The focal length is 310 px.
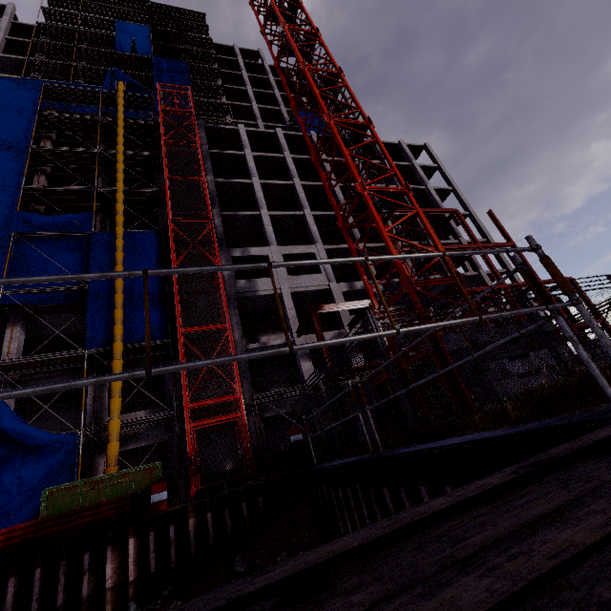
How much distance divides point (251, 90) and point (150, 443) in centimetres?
4597

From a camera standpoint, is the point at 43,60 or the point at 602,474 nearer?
the point at 602,474

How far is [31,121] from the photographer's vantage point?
22328 mm

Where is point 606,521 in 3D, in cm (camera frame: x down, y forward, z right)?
(45, 63, 62)

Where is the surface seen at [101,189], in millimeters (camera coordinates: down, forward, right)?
(-7985, 21031, -14032)

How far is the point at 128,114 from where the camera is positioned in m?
31.3

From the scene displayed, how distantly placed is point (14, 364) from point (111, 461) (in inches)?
306

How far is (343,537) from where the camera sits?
3.54ft

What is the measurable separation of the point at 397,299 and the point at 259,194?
776 inches

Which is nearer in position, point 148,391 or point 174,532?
point 174,532

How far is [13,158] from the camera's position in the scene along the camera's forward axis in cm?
2036

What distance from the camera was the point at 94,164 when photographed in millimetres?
23594

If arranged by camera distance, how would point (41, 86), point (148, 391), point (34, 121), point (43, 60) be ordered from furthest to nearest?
1. point (43, 60)
2. point (41, 86)
3. point (34, 121)
4. point (148, 391)

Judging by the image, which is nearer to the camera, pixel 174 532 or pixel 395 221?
pixel 174 532

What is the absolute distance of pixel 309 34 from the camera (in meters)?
20.6

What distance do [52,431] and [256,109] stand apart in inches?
1628

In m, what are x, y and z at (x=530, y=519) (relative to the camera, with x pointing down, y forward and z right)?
(0.54, 0.77, 0.57)

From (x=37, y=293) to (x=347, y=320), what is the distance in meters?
19.0

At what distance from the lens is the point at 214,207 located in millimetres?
25031

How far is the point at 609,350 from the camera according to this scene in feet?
6.79

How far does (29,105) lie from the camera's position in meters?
23.1

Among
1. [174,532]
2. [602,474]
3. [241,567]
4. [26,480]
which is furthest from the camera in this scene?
[26,480]

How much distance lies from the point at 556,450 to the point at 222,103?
147 feet
